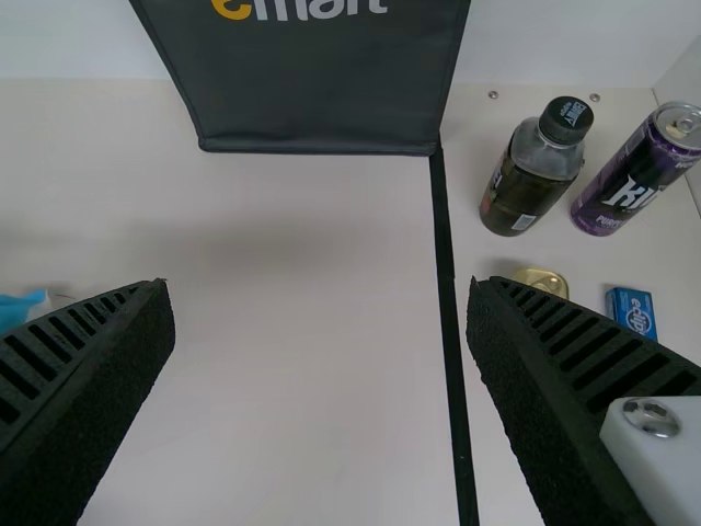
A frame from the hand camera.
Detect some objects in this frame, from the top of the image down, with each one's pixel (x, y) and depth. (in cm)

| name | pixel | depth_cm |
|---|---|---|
| black emart bag | [260, 76] | 44.6 |
| purple beverage can | [667, 144] | 36.1 |
| dark plastic bottle | [543, 156] | 38.2 |
| gold tin can | [543, 279] | 43.5 |

